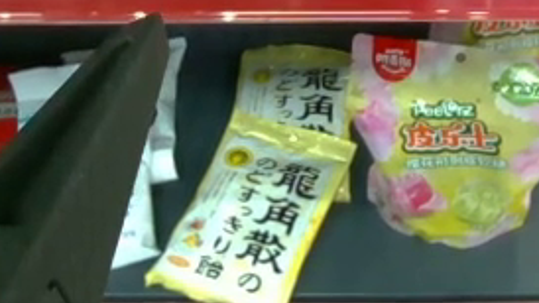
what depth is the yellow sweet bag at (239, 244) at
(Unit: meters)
0.580
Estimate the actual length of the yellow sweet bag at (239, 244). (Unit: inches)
7.1
